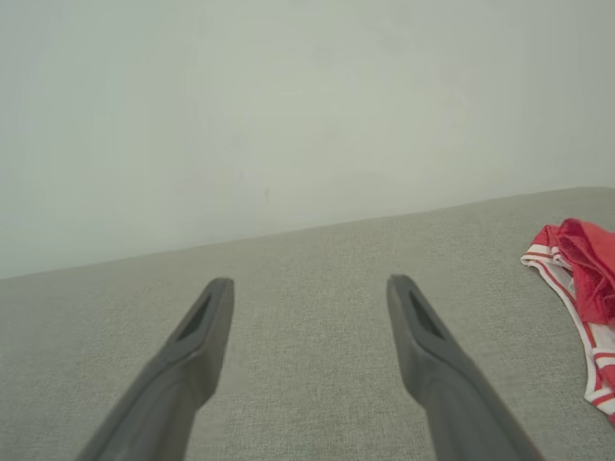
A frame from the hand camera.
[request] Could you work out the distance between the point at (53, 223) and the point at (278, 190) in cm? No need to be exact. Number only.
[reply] 42
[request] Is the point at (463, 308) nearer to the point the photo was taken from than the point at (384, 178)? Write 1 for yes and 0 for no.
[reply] 1
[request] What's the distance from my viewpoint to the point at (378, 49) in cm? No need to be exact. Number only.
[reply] 56
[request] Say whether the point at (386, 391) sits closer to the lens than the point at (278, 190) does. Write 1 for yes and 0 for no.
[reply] 1
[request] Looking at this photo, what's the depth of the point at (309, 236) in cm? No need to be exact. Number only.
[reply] 47
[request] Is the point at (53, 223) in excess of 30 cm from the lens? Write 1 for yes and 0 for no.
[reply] 1
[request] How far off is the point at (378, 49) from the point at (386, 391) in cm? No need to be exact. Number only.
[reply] 48
